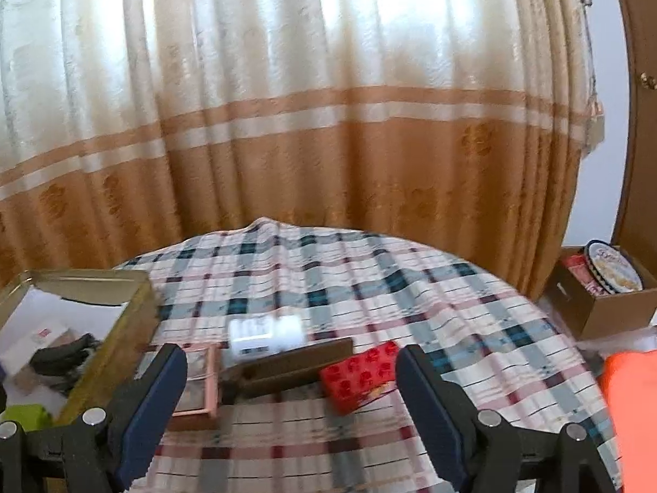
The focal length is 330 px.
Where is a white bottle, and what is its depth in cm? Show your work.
Position in the image: (267, 332)
Opposite edges: (227, 343), (303, 324)
Size in the image = √((303 − 227)² + (343 − 324)²) = 78 px
Physical size ≈ 5.8 cm
Distance from the camera = focal length × physical size ÷ size in the image = 330 × 5.8 ÷ 78 = 24.5 cm
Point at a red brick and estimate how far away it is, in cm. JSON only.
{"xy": [362, 375], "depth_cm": 20.8}
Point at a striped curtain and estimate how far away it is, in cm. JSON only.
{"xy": [286, 102], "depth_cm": 52.5}
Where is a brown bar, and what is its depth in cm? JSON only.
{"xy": [292, 366], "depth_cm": 23.0}
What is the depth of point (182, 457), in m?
0.18
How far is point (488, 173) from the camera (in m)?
0.64
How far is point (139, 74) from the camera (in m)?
0.49
